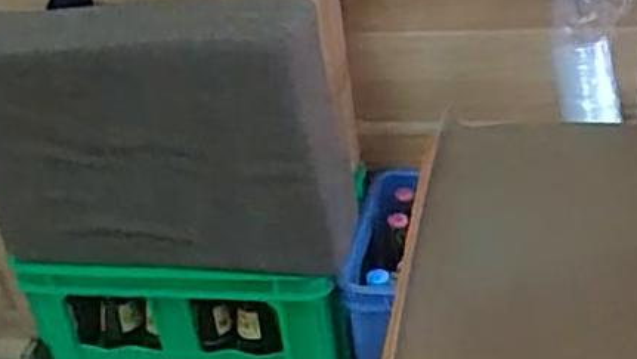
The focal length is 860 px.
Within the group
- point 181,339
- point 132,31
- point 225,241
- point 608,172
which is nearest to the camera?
point 608,172

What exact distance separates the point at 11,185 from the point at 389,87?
1.635 ft

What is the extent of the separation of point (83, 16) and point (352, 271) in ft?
1.35

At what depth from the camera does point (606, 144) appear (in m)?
0.67

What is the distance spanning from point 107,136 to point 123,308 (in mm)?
290

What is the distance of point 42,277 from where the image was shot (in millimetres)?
1112

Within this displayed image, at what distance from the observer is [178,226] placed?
1.00 meters

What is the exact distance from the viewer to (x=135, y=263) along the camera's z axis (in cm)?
105.8

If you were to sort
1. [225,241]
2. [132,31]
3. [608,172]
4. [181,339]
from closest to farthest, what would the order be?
[608,172] → [132,31] → [225,241] → [181,339]

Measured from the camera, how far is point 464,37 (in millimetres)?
1113

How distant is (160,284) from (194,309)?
7.6 centimetres

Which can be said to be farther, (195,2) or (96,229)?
(96,229)

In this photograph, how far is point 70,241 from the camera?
41.98 inches

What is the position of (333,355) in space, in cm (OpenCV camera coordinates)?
(1.9, 21.7, 107.3)

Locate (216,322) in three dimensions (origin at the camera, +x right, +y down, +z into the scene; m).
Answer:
(-0.128, 0.181, 1.113)

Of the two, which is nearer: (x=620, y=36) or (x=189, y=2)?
(x=189, y=2)

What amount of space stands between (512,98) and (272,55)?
427 millimetres

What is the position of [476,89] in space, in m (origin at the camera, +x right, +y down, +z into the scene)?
(0.216, -0.123, 1.159)

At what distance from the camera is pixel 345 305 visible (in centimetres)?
102.8

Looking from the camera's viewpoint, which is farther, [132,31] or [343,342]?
[343,342]

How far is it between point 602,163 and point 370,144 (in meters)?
0.63

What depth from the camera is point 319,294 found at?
1021 mm

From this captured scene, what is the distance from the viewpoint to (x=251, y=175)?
0.91 meters
